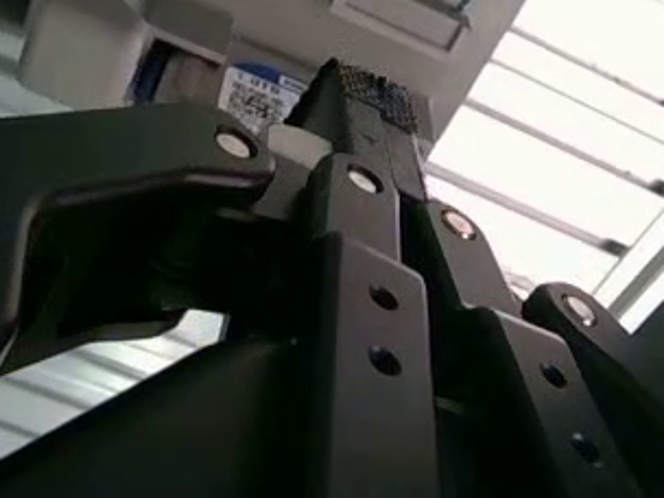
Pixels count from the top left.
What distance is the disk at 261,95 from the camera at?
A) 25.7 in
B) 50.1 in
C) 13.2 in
C
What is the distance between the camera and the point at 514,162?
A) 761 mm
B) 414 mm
B
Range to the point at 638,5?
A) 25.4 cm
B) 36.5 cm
B
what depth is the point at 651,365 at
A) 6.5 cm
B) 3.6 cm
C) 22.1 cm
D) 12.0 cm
D
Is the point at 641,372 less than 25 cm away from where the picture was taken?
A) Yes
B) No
A
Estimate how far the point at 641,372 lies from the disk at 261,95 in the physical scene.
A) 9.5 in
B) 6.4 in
A
